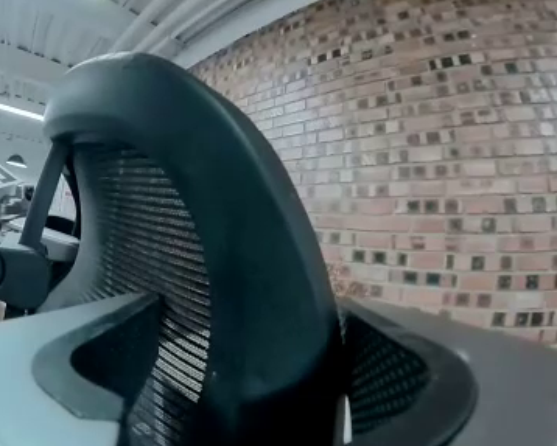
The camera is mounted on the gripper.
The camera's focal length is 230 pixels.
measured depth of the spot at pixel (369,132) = 86.2 cm
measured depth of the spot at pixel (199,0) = 103.6 cm
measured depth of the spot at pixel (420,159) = 76.6 cm
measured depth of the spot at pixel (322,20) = 95.7 cm
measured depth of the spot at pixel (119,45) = 138.6 cm
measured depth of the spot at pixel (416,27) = 72.7 cm
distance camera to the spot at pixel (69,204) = 173.1 cm
